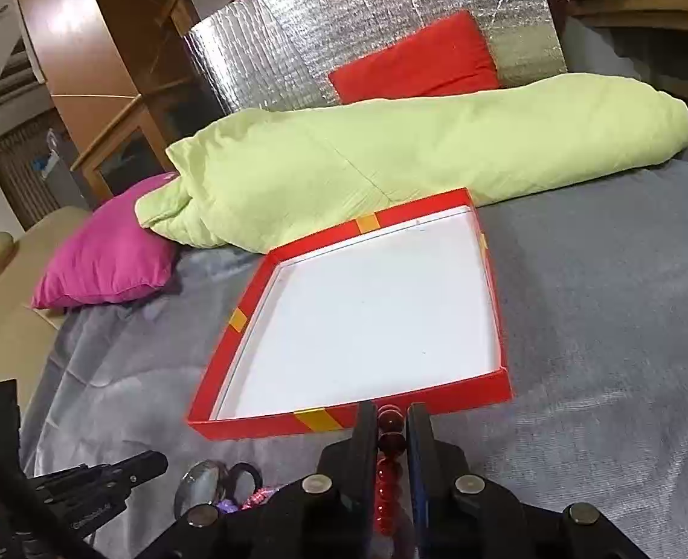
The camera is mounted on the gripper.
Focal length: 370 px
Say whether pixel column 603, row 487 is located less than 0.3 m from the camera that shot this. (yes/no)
Yes
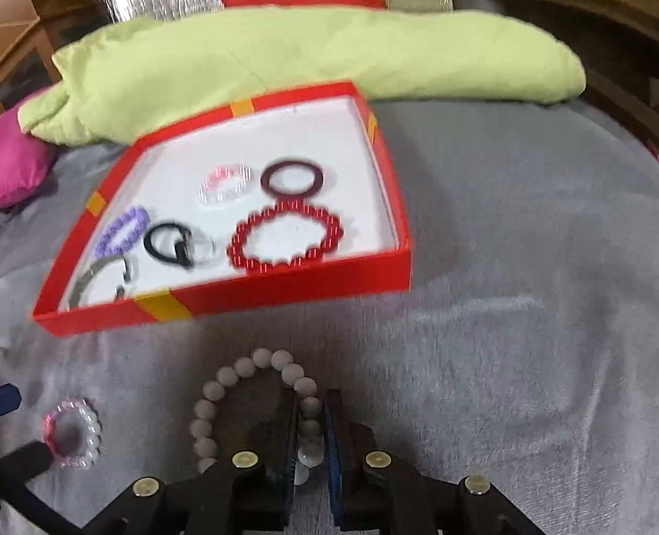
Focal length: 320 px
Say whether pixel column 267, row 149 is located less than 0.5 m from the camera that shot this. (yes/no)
Yes
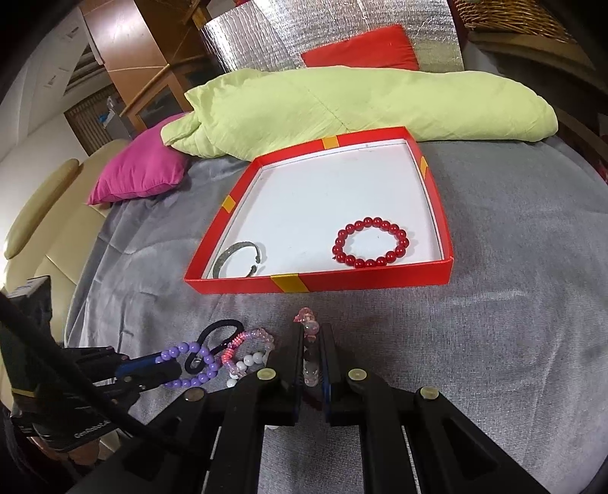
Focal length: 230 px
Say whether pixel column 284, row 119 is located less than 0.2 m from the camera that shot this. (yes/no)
No
